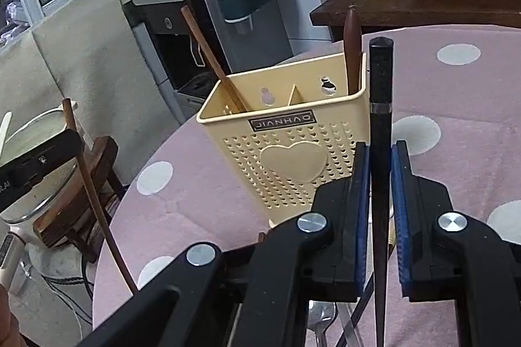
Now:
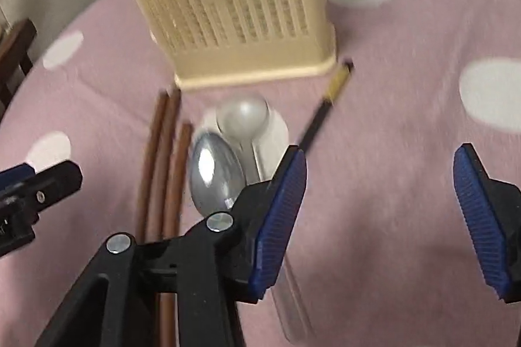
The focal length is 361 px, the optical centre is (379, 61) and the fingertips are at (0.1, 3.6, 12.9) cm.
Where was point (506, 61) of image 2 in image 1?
out of view
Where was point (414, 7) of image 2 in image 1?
[453, 153]
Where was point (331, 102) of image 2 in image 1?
[391, 246]
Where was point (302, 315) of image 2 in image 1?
out of view
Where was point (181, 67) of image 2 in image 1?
[273, 216]
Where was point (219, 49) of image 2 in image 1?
[305, 207]
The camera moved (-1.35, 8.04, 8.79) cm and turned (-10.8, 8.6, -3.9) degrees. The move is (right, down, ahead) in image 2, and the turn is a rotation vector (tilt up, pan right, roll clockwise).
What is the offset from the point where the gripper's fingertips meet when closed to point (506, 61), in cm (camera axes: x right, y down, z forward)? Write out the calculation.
Same point in image 1: out of view, so can't triangulate
Depth by eye ≈ 26.2 cm
Right of the camera ≈ 9.6 cm
Down from the camera ≈ 0.0 cm
Offset = (right, down, depth) - fingertips = (9.6, 0.0, 26.2) - (0.1, 3.6, 12.9) = (9.5, -3.6, 13.3) cm
Between the fingers? no
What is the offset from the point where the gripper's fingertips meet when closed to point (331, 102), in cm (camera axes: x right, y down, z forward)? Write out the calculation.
Same point in image 1: (391, 246)
Lens distortion: too large to triangulate
Depth by eye ≈ 23.6 cm
Right of the camera = (x - centre x) · depth / focal length = (331 - 379) · 23.6 / 361 = -3.1 cm
Down from the camera = (y - centre y) · depth / focal length = (102 - 61) · 23.6 / 361 = 2.7 cm
Offset = (right, down, depth) - fingertips = (-3.1, 2.7, 23.6) - (0.1, 3.6, 12.9) = (-3.2, -0.9, 10.7) cm
Between the fingers? no
